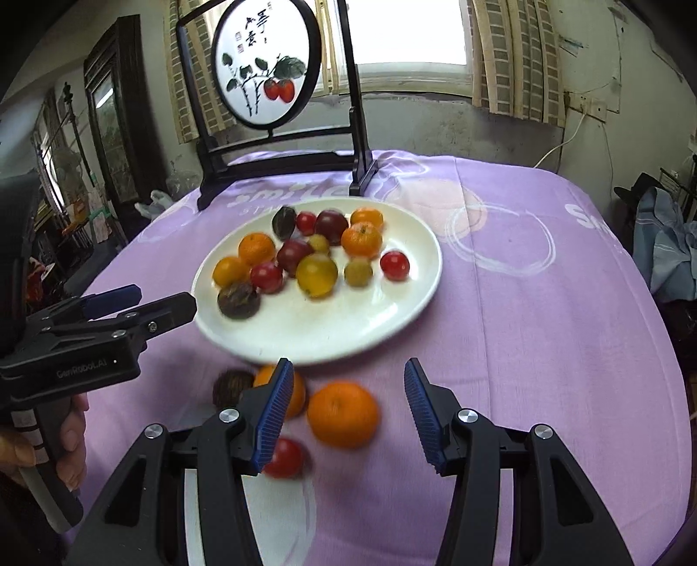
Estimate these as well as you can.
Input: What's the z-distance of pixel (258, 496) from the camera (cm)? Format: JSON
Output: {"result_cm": 13.8}
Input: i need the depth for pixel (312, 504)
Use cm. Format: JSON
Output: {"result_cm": 13.5}
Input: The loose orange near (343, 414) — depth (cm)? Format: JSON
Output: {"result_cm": 14.7}
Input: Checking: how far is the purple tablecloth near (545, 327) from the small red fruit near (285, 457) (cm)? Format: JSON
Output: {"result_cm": 23.6}
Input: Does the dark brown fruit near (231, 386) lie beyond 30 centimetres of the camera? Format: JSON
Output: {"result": false}
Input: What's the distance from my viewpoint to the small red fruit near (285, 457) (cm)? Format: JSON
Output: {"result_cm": 14.1}
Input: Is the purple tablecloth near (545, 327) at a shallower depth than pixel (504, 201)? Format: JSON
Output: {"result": true}
